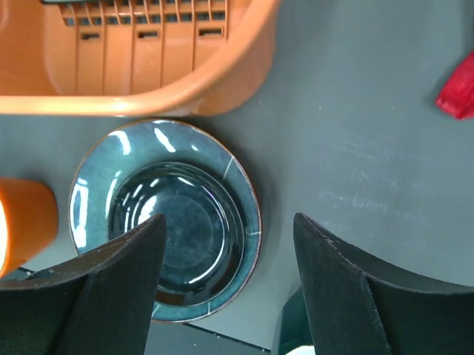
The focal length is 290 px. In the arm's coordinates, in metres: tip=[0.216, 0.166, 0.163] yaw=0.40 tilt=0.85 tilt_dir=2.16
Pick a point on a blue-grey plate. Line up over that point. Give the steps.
Blue-grey plate: pixel (152, 166)
Going straight down, the gripper lands at: (263, 193)
Offset right in the image ≈ -0.115 m
Offset up in the image ≈ 0.027 m
Image right, in the arm's axes = (cos(yaw), sin(yaw)) = (cos(0.40), sin(0.40)) = (0.921, 0.389)
Image up, in the arm's axes = (-sin(yaw), cos(yaw)) = (-0.389, 0.921)
Move = offset right × image right + offset up × image up = -0.115 × (0.921, 0.389) + 0.027 × (-0.389, 0.921) = (-0.116, -0.020) m
Target = tip + move = (0.216, 0.166) + (-0.116, -0.020) = (0.100, 0.146) m
Length of the move = √((-0.116)² + (-0.020)²) = 0.118 m
Lined up before the move (within 0.02 m)? 0.118 ≥ 0.02, so no
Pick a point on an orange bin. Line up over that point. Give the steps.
Orange bin: pixel (112, 57)
Going straight down, the gripper lands at: (263, 193)
Offset right in the image ≈ -0.150 m
Offset up in the image ≈ 0.138 m
Image right, in the arm's axes = (cos(yaw), sin(yaw)) = (cos(0.40), sin(0.40)) = (0.921, 0.389)
Image up, in the arm's axes = (-sin(yaw), cos(yaw)) = (-0.389, 0.921)
Move = offset right × image right + offset up × image up = -0.150 × (0.921, 0.389) + 0.138 × (-0.389, 0.921) = (-0.192, 0.069) m
Target = tip + move = (0.216, 0.166) + (-0.192, 0.069) = (0.024, 0.235) m
Length of the move = √((-0.192)² + 0.069²) = 0.204 m
Lined up before the move (within 0.02 m)? 0.204 ≥ 0.02, so no
